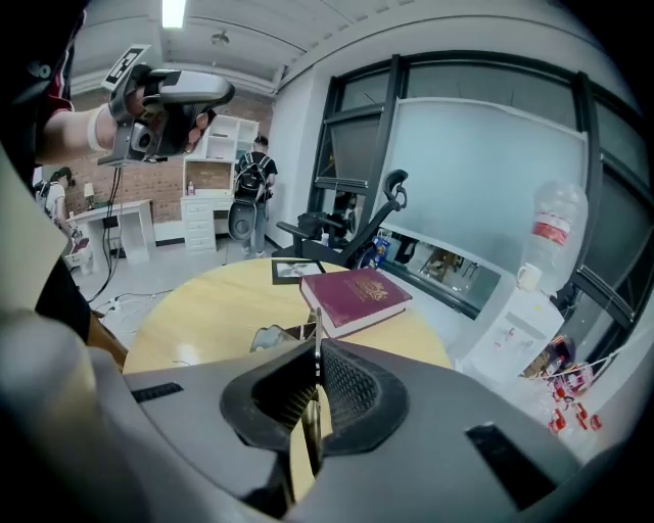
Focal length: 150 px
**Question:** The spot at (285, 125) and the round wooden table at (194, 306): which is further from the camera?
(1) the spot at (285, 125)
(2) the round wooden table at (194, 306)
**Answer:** (1) the spot at (285, 125)

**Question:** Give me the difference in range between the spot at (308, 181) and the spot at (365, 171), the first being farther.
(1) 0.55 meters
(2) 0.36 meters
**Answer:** (2) 0.36 meters

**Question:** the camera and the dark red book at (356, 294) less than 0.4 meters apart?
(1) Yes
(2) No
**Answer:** (1) Yes

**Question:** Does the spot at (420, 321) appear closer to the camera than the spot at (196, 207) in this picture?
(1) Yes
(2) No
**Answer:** (1) Yes

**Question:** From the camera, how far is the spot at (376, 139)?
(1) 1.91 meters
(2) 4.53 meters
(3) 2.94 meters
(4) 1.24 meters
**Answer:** (4) 1.24 meters

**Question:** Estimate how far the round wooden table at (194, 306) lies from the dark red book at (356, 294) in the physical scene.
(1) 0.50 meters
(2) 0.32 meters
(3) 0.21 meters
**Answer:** (2) 0.32 meters

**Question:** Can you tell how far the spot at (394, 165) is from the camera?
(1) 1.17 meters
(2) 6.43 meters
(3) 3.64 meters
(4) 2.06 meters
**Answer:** (1) 1.17 meters

